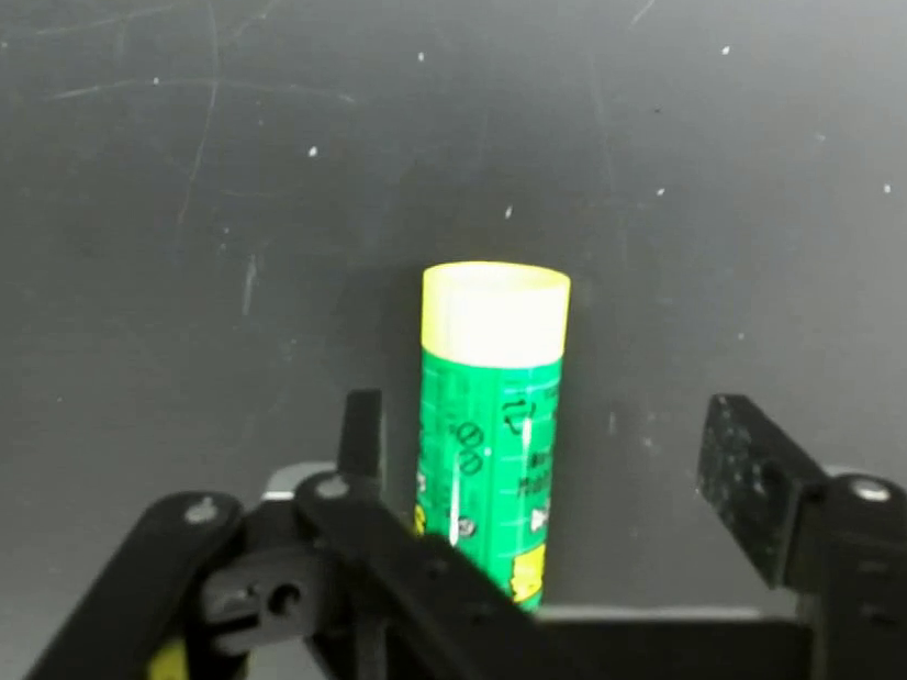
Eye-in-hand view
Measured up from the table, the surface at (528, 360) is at 3.0cm.
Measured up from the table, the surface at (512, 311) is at 3.0cm.
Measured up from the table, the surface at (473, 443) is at 3.1cm.
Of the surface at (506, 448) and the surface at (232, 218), the surface at (506, 448) is higher.
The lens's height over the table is 18.4cm.
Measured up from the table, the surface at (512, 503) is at 3.2cm.
